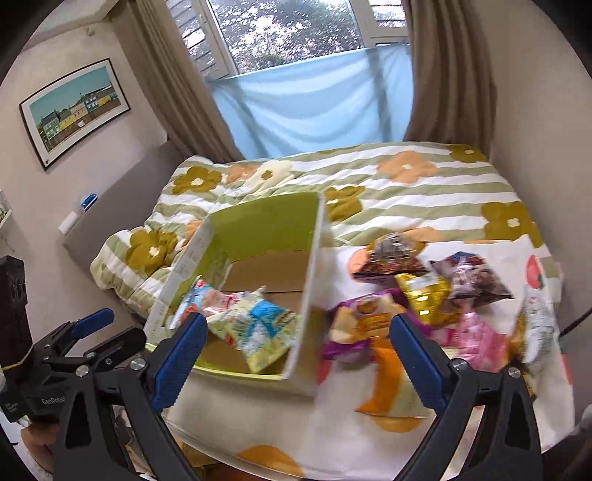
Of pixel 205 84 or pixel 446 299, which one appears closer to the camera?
pixel 446 299

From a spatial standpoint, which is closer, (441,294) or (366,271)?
(441,294)

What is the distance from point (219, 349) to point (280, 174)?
3.071 ft

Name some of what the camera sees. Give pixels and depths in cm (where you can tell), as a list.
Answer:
- green box (266, 218): 43.8 cm
- window (296, 33)

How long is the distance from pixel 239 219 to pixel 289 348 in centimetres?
26.9

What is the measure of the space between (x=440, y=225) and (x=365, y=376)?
1.889ft

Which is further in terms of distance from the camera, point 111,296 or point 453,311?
point 111,296

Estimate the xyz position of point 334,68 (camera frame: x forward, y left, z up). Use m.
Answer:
(1.015, -0.231, 1.097)

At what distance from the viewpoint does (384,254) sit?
319 millimetres

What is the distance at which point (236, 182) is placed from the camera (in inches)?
46.85

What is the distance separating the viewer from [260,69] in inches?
43.29

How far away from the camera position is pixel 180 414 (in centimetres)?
28.1

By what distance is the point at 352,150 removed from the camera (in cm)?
107.1

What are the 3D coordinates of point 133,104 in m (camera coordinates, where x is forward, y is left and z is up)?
(1.003, 1.112, 1.017)

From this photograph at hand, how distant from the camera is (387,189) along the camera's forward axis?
823 mm

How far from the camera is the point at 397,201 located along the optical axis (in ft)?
2.49

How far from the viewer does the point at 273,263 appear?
45.8cm

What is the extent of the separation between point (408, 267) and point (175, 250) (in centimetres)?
93.6
